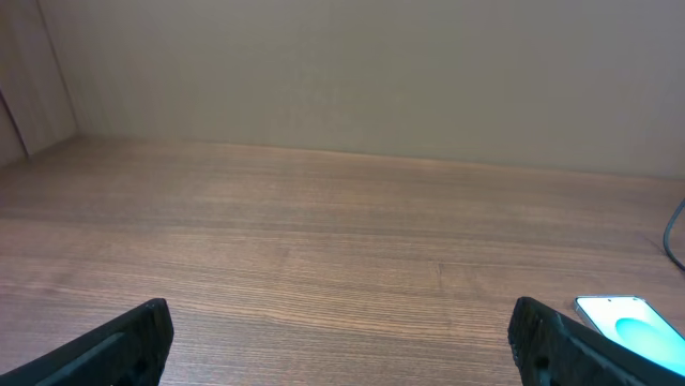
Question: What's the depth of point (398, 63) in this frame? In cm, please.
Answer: Approximately 55.8 centimeters.

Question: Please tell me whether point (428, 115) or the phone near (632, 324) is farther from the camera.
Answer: Point (428, 115), I'd say.

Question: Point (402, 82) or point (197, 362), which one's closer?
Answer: The closer one is point (197, 362).

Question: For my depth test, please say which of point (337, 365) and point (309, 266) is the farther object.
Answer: I think point (309, 266).

